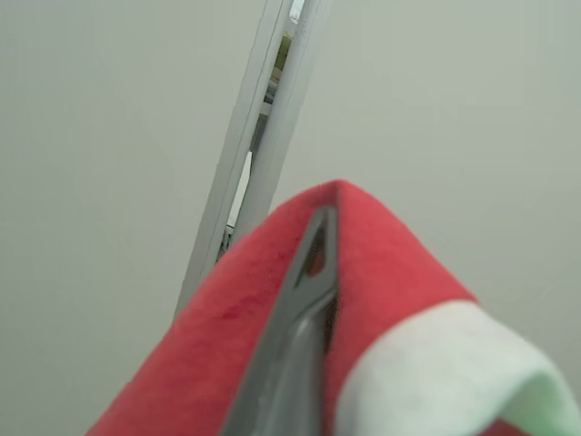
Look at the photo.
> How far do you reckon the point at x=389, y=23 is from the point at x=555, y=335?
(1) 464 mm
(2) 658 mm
2
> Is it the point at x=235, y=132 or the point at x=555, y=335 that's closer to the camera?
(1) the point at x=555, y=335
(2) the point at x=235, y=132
2
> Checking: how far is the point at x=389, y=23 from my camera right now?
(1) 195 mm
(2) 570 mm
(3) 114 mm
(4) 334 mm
2
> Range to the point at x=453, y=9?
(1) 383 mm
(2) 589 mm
2
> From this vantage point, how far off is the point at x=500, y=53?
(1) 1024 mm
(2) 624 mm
2
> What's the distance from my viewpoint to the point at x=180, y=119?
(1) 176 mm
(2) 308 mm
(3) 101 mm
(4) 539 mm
4
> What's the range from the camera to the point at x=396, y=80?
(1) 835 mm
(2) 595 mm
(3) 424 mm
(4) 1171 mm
2
